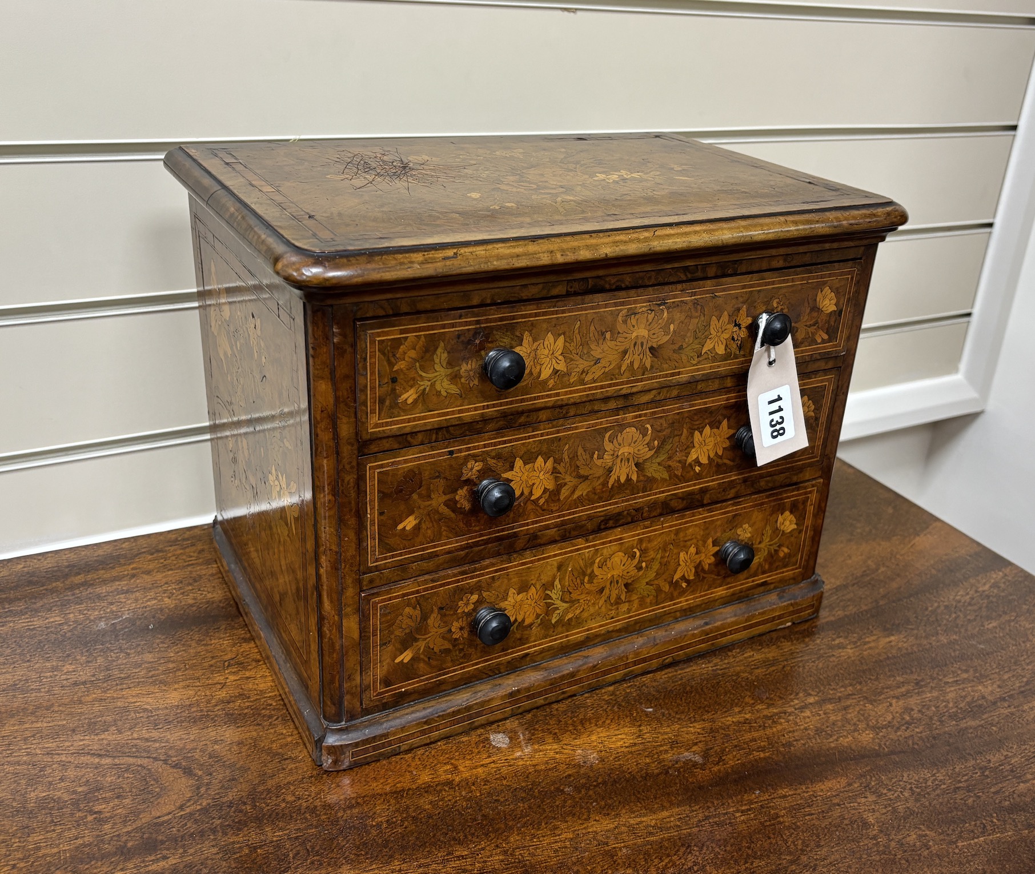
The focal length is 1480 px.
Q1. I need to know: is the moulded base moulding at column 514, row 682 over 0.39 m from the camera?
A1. Yep

